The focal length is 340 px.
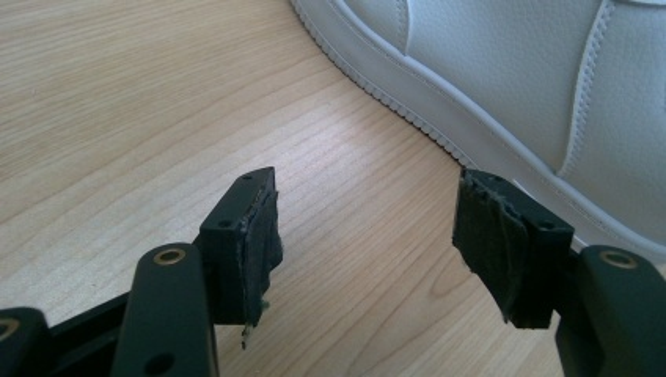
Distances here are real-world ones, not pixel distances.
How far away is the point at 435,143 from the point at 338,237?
0.247ft

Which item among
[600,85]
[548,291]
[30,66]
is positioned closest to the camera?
[548,291]

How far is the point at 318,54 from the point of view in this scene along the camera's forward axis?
0.590ft

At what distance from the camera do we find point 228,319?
0.249 ft

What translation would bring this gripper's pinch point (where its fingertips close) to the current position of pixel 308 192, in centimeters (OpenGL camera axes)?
(-2.0, 0.6, -3.6)

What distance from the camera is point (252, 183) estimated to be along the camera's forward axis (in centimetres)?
9.2

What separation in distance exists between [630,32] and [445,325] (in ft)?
0.40

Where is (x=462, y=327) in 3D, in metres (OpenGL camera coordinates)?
(0.055, -0.059, -0.145)

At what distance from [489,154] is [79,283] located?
0.565 feet

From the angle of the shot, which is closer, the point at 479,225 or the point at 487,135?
the point at 479,225

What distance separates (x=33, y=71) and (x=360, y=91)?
142 mm

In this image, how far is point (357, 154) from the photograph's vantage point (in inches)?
6.43

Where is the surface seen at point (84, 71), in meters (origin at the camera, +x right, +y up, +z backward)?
(-0.106, 0.050, -0.144)

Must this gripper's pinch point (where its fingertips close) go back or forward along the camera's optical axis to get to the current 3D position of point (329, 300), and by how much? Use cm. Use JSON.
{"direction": "forward", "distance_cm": 2.2}

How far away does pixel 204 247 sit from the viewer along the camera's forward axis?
72 millimetres

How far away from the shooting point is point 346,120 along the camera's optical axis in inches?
6.65

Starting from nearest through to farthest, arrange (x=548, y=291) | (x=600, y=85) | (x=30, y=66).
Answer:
(x=548, y=291), (x=600, y=85), (x=30, y=66)

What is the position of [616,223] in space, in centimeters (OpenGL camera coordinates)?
(11.4, -1.4, -13.6)

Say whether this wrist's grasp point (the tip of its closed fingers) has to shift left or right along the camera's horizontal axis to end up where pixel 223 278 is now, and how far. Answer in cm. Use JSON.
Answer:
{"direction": "left", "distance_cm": 3.3}

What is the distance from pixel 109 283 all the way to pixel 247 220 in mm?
78

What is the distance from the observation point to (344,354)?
12.9cm

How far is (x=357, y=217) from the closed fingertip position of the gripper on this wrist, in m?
0.04

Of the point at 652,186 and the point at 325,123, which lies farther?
the point at 325,123

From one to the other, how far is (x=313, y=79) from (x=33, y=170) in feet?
0.40

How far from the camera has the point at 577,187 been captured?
0.453 ft

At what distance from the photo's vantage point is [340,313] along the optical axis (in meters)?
0.13
